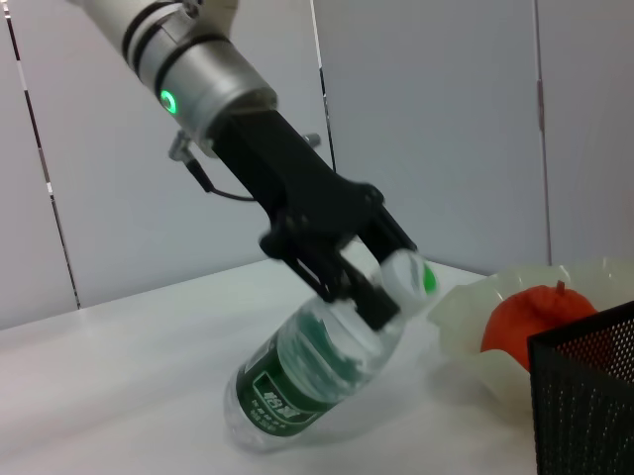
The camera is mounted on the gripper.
[request] So how far away from us is point <31, 25> in this picture?
a) 74 cm
b) 123 cm
c) 204 cm
d) 340 cm
[reply] a)
[request] Please tell me the depth of point <150, 451> as seen from the camera.
a) 66 cm
b) 17 cm
c) 27 cm
d) 42 cm
[reply] d)
[request] Based on this photo, what's the distance between point <199, 198> and point <55, 364>?
a) 49 cm
b) 21 cm
c) 14 cm
d) 32 cm
[reply] d)
[request] please estimate depth for point <55, 364>
a) 126 cm
b) 60 cm
c) 554 cm
d) 265 cm
[reply] b)
[request] Tell me the distance from the viewpoint to point <506, 429>.
a) 181 cm
b) 65 cm
c) 39 cm
d) 108 cm
[reply] c)
[request] distance camera point <294, 414>
a) 37 cm
b) 67 cm
c) 121 cm
[reply] a)
